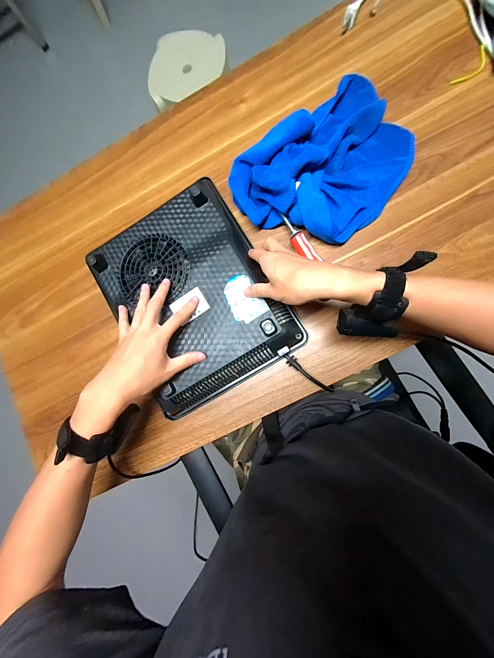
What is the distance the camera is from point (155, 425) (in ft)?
1.48

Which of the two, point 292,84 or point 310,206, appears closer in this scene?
point 310,206

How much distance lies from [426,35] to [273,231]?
0.44m

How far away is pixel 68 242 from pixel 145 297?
24.6cm

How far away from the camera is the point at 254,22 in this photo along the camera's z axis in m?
1.69

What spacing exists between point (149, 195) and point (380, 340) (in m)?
0.49

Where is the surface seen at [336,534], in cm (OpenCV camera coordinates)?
(9.2, 21.1, 26.3)

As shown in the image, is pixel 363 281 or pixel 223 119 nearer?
pixel 363 281

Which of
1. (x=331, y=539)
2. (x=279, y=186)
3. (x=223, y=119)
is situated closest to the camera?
(x=331, y=539)

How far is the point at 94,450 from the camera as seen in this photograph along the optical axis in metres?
0.30

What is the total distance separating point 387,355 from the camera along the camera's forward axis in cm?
40.6

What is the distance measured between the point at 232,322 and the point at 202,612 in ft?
1.02

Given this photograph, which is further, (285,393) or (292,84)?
(292,84)

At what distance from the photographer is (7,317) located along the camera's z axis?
49.9 centimetres

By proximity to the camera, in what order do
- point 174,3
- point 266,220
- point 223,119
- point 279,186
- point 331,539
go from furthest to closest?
point 174,3 → point 223,119 → point 266,220 → point 279,186 → point 331,539

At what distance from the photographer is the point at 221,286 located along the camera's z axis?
395mm

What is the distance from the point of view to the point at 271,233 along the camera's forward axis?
0.45 m

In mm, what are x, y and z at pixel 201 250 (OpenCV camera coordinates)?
(-73, -126, 411)

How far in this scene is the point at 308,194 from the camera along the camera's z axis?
393 millimetres

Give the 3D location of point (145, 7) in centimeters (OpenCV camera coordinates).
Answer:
(-60.4, -191.7, 152.4)

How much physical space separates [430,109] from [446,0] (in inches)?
8.42

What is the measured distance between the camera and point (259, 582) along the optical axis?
0.24 meters

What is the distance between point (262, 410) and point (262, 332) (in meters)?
0.14
